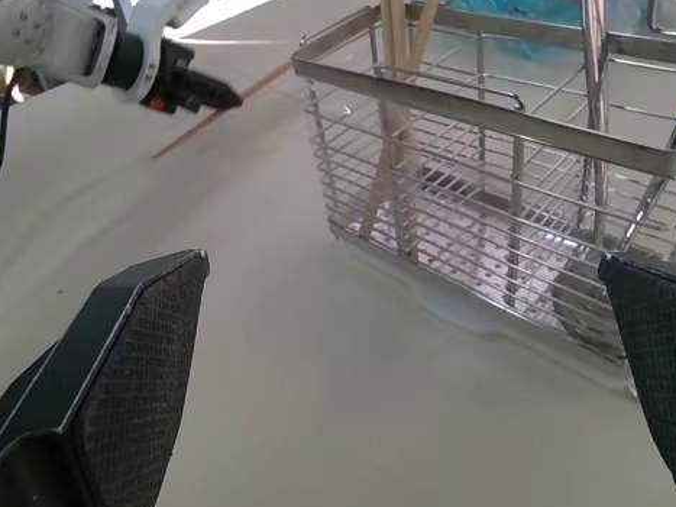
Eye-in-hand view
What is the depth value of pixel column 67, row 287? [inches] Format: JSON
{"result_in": 15.9}
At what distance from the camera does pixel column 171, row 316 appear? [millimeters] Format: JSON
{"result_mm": 82}
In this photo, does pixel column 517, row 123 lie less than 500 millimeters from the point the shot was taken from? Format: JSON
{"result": true}
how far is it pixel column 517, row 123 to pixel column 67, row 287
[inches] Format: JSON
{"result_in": 12.9}
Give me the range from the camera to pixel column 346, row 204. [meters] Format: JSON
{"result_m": 0.389}
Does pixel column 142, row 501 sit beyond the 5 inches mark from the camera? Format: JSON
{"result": false}
